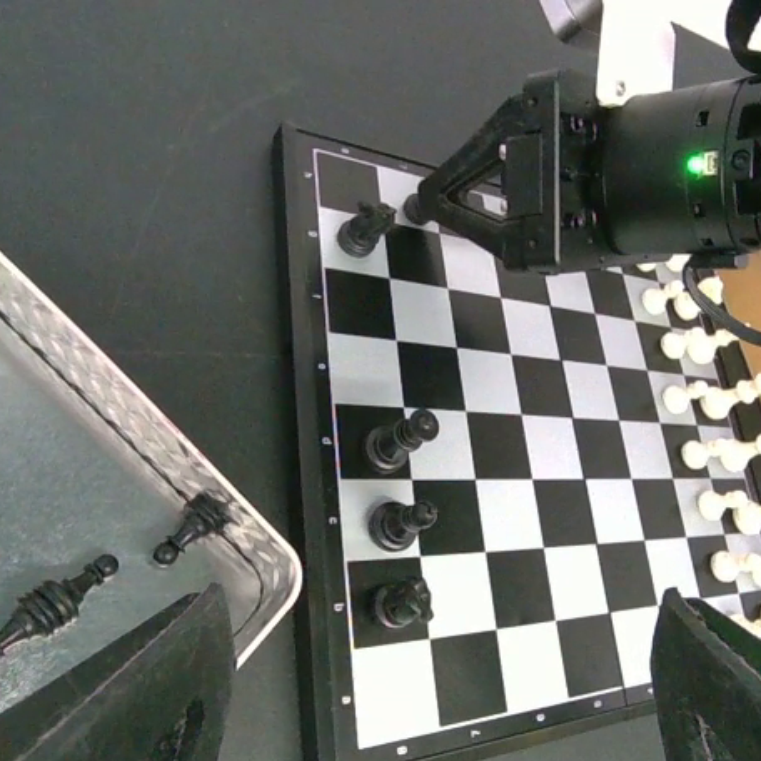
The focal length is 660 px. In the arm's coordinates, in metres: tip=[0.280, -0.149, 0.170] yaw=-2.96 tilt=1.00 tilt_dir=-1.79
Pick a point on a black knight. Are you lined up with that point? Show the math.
Black knight: at (364, 227)
Going straight down, the gripper lands at: (201, 673)
Offset right in the image ≈ 0.032 m
Offset up in the image ≈ 0.181 m
Image right, in the arm's axes = (cos(yaw), sin(yaw)) = (cos(-2.96), sin(-2.96)) = (-0.984, -0.181)
Image up, in the arm's axes = (-sin(yaw), cos(yaw)) = (0.181, -0.984)
Move = offset right × image right + offset up × image up = 0.032 × (-0.984, -0.181) + 0.181 × (0.181, -0.984) = (0.001, -0.184) m
New position = tip + move = (0.280, -0.149) + (0.001, -0.184) = (0.281, -0.333) m
Distance to move = √(0.001² + (-0.184)²) = 0.184 m
Lined up (within 0.02 m)? 0.184 ≥ 0.02, so no
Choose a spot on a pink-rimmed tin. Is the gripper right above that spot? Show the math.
Pink-rimmed tin: at (105, 418)
Going straight down, the gripper lands at: (201, 673)
Offset right in the image ≈ -0.047 m
Offset up in the image ≈ 0.082 m
Image right, in the arm's axes = (cos(yaw), sin(yaw)) = (cos(-2.96), sin(-2.96)) = (-0.984, -0.181)
Image up, in the arm's axes = (-sin(yaw), cos(yaw)) = (0.181, -0.984)
Move = offset right × image right + offset up × image up = -0.047 × (-0.984, -0.181) + 0.082 × (0.181, -0.984) = (0.061, -0.072) m
New position = tip + move = (0.280, -0.149) + (0.061, -0.072) = (0.341, -0.221) m
Distance to move = √(0.061² + (-0.072)²) = 0.094 m
Lined up (within 0.02 m)? 0.094 ≥ 0.02, so no
